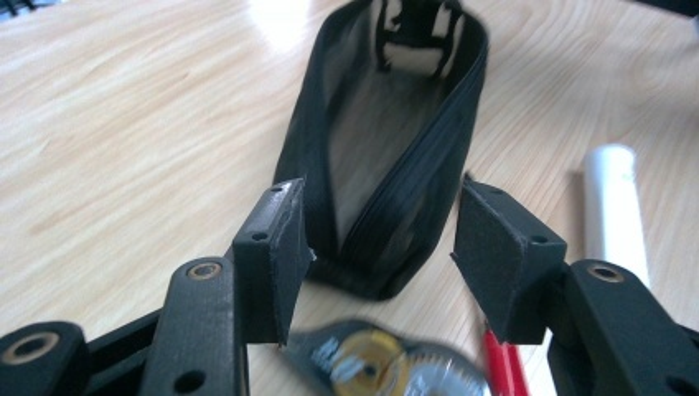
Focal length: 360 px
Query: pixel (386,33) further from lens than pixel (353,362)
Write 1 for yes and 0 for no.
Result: 1
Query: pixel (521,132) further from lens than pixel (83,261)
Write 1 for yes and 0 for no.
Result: 1
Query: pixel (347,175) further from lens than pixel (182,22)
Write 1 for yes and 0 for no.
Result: 0
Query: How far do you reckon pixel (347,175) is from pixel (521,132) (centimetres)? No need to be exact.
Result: Roughly 13 centimetres.
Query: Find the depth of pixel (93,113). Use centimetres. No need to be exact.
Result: 25 centimetres.
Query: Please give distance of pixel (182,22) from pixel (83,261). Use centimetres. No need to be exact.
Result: Roughly 24 centimetres in a straight line.
